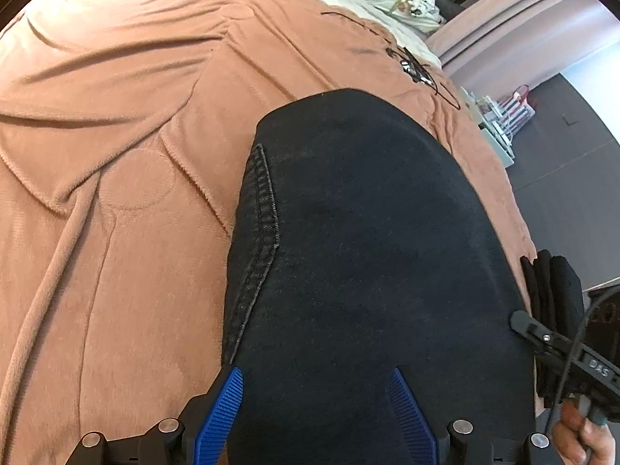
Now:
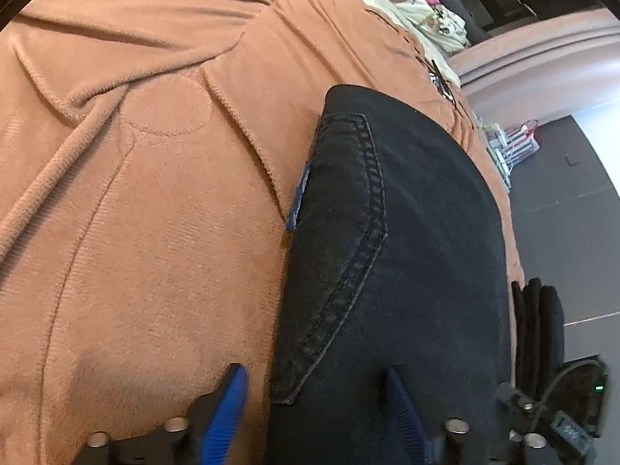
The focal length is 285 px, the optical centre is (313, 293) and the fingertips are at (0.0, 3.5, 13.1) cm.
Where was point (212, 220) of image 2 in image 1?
[187, 274]
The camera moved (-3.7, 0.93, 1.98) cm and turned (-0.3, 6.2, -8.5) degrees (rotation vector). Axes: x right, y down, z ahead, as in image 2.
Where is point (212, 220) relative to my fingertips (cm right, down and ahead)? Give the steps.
Same point in image 1: (187, 274)
Lens distortion: too large to triangulate
Depth ~ 11.3 cm
Right of the camera ~ -4.3 cm
Down from the camera ~ -3.1 cm
From the fingertips = (right, down, depth) - fingertips = (-4.3, -3.1, 11.3) - (0.0, 3.5, 13.1) = (-4.3, -6.6, -1.8) cm
Between the fingers? no
